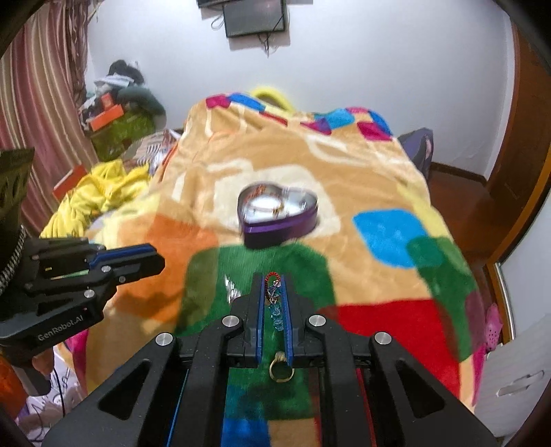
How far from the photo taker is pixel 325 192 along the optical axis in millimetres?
302

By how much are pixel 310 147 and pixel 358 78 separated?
3.924 ft

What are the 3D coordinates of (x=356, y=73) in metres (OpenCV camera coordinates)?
(0.580, -1.017, 1.044)

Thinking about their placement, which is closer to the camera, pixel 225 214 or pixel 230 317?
pixel 230 317

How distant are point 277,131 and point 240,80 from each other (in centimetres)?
120.2

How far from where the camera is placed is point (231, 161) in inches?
14.91

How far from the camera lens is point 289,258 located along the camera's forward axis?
22.1 centimetres

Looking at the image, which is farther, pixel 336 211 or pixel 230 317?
pixel 336 211

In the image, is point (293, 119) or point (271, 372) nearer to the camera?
point (271, 372)

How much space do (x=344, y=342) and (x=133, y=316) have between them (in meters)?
0.190

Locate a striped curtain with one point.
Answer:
(38, 96)

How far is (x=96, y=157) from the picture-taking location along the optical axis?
4.446 ft

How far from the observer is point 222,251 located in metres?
0.242

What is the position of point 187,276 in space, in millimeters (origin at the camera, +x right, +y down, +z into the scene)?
(-84, 51, 207)

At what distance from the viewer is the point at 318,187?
1.029ft

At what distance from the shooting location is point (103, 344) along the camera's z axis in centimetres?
13.6

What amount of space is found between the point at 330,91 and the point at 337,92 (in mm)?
50

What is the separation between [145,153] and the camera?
971 millimetres
